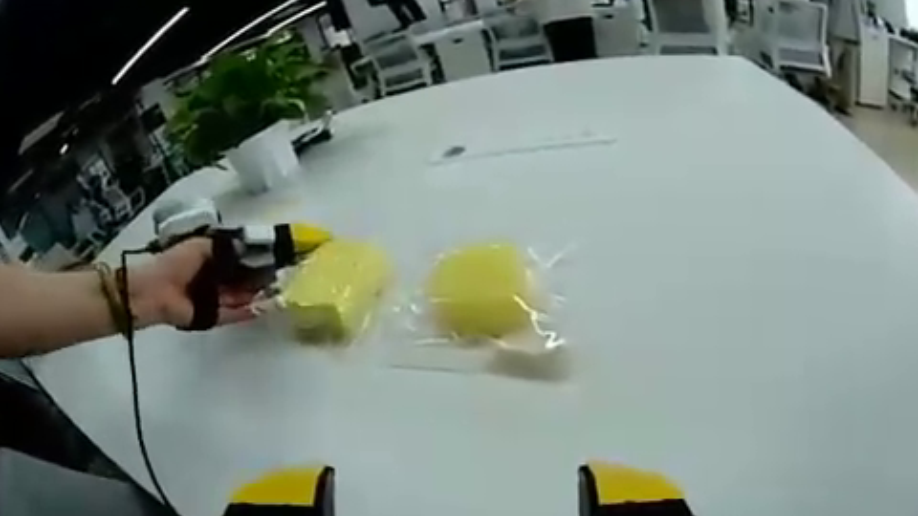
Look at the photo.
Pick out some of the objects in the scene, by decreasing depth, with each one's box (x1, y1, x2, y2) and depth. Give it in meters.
1. white office chair: [103, 182, 143, 222], 4.013 m
2. white office chair: [363, 32, 432, 97], 3.020 m
3. white office chair: [484, 10, 553, 71], 2.715 m
4. green potted plant: [168, 38, 323, 191], 0.653 m

